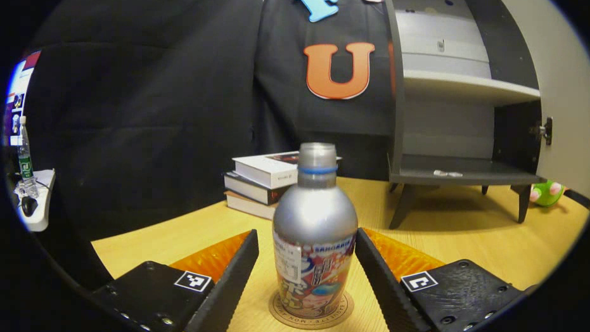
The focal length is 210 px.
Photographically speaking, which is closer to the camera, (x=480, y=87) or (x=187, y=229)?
(x=480, y=87)

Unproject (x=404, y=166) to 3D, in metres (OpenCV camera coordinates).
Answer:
(0.234, 0.006, 0.393)

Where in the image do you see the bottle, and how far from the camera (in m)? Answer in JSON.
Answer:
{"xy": [314, 231], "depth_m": 0.116}

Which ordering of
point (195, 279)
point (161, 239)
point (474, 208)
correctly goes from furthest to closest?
1. point (474, 208)
2. point (161, 239)
3. point (195, 279)

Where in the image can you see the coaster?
(313, 324)

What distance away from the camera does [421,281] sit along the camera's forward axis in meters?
0.066

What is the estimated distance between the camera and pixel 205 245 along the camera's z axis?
0.321 meters

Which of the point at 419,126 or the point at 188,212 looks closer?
the point at 419,126

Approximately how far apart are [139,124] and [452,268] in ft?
2.965

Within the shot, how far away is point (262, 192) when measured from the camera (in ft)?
1.404

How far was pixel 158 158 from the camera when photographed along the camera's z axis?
68.1 cm

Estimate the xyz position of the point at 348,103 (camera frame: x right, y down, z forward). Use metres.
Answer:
(0.205, -0.269, 0.719)

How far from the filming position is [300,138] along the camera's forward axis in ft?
2.751

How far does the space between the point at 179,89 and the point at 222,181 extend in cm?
47.6

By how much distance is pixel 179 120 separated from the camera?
693 mm

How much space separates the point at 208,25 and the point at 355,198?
0.986 m

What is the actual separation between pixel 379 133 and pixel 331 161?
64.7 cm

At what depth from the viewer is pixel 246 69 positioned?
78.8 centimetres

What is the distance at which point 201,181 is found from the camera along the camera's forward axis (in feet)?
2.626
